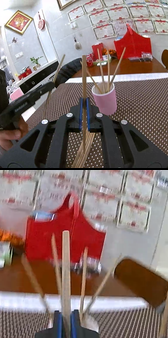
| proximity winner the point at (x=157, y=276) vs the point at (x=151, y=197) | the point at (x=157, y=276) |
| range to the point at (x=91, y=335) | 98 mm |
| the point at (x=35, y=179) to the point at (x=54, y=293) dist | 688 mm |
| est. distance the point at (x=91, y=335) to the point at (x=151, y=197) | 1352 mm |
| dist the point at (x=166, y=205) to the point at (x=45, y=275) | 1132 mm |
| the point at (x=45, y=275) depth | 719 mm |
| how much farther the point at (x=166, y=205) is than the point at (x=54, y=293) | 734 mm |
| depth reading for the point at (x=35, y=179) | 947 mm |
